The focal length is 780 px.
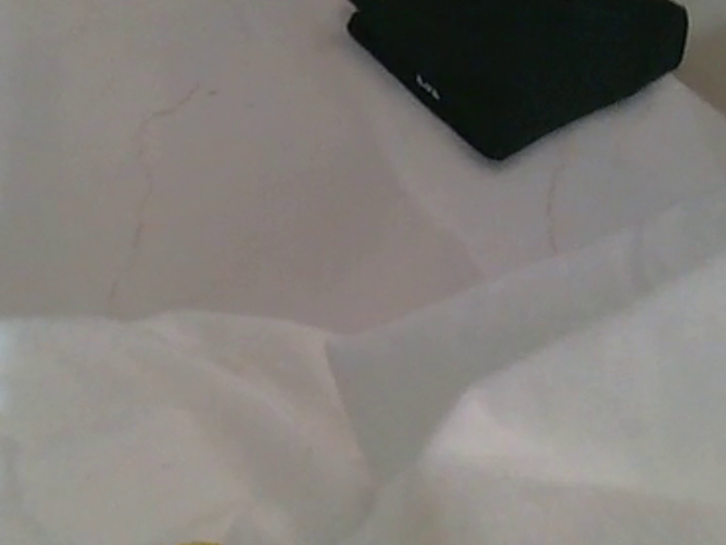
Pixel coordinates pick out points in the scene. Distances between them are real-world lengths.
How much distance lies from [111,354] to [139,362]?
0.012 metres

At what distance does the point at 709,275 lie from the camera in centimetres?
8.9

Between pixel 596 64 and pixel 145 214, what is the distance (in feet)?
1.162

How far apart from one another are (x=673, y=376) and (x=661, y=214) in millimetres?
489

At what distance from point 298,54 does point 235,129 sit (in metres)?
0.103

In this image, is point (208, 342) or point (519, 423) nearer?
point (519, 423)

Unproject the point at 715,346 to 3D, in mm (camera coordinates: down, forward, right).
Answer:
(8, 85, 39)

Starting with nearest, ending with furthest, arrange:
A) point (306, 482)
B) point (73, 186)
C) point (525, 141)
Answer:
point (306, 482)
point (73, 186)
point (525, 141)

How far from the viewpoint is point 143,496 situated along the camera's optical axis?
0.299 meters

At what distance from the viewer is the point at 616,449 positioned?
8.3 centimetres

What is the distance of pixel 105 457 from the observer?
0.305 m

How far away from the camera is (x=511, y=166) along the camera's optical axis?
53.6 cm

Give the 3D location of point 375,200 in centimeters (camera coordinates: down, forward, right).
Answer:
(-4.4, 47.6, 0.8)

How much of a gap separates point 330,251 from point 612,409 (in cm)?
35.8

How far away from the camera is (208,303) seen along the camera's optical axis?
1.289 feet

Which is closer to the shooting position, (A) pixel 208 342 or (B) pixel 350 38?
(A) pixel 208 342

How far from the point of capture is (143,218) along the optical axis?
418mm

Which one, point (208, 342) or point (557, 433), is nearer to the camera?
point (557, 433)

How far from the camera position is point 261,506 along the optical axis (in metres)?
0.308

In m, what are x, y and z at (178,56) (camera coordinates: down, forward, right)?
(-0.142, 0.518, -0.121)

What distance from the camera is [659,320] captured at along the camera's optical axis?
8.8cm

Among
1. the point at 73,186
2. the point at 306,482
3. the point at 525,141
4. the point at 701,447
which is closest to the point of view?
the point at 701,447

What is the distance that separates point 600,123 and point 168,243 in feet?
1.184
